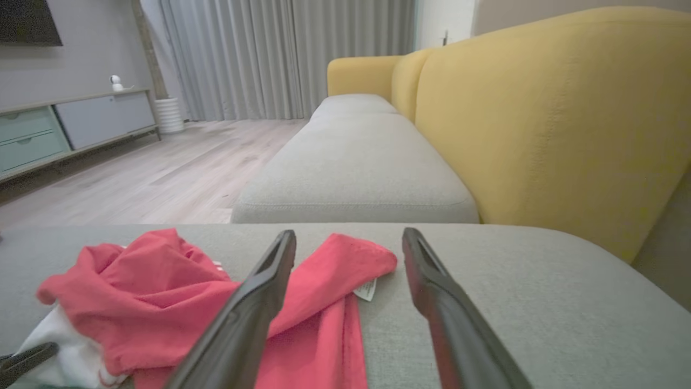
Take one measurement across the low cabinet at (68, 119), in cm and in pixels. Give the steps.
Actual span ≈ 36.0 cm
Endpoints: (62, 100), (79, 153)
Apparent span = √((79 − 62)² + (153 − 100)²) = 56 px
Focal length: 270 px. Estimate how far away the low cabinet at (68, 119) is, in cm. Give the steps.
Distance = focal length × actual span / apparent span = 270 × 36.0 / 56 = 173.6 cm
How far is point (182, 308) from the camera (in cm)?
19.8
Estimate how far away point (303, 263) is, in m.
0.25
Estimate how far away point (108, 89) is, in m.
2.42
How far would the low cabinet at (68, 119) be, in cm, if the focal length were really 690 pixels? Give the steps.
Distance = focal length × actual span / apparent span = 690 × 36.0 / 56 = 443.6 cm
